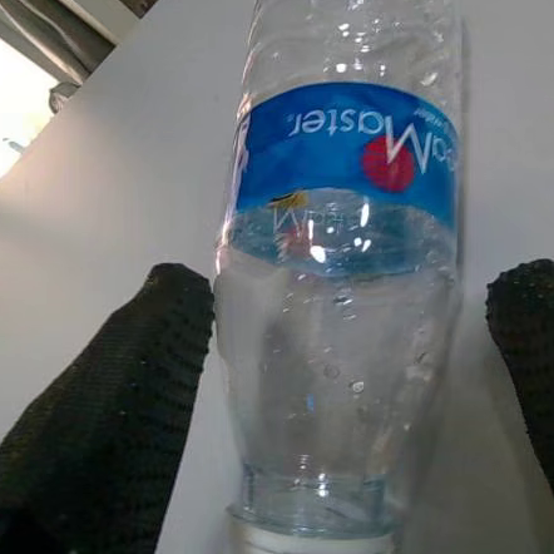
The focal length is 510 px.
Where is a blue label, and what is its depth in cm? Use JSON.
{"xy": [366, 139], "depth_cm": 9.9}
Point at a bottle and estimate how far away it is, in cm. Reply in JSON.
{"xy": [339, 293], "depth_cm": 9.4}
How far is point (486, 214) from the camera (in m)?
0.121
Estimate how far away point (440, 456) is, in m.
0.095
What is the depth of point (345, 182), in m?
0.097
